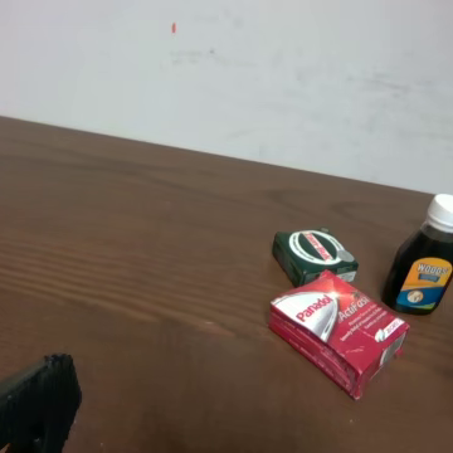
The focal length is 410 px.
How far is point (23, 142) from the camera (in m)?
0.568
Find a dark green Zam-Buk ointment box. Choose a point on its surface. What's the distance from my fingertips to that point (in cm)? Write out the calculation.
Where the fingertips would meet: at (258, 372), depth ~ 9.5 cm
Dark green Zam-Buk ointment box: at (311, 253), depth ~ 38.8 cm
Forward = object depth - fingertip depth = 38.8 - 9.5 = 29.3 cm
Right of the fingertips ~ 4.7 cm
Down from the fingertips ~ -0.9 cm
Distance = sqrt(forward**2 + right**2 + down**2) = sqrt(29.3**2 + 4.7**2 + (-0.9)**2) = 29.7 cm
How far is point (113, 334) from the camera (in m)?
0.307
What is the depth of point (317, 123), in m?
0.575
